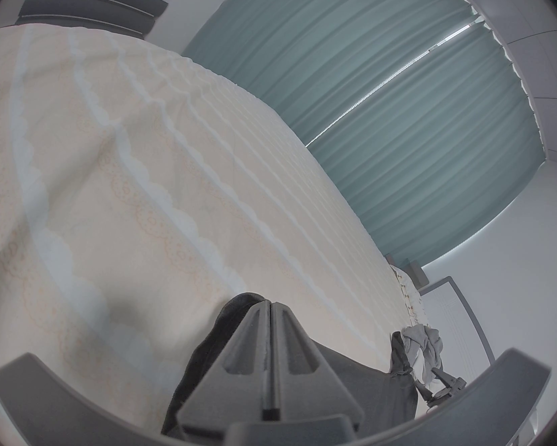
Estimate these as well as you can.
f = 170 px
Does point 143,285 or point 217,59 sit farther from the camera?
point 217,59
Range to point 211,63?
around 120.6cm
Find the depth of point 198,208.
around 13.7cm
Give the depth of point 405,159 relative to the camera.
around 116.8cm
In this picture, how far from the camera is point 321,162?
around 135.9cm
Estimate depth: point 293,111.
around 124.3cm
